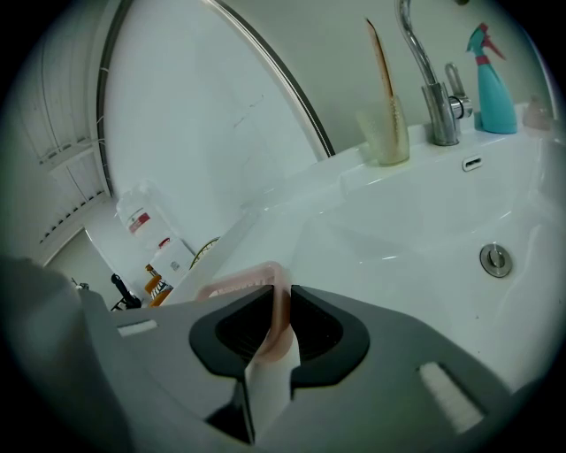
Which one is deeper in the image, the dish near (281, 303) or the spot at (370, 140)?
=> The spot at (370, 140).
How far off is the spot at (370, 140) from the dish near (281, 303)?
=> Around 0.259 m.
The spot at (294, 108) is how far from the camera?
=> Around 0.251 m.
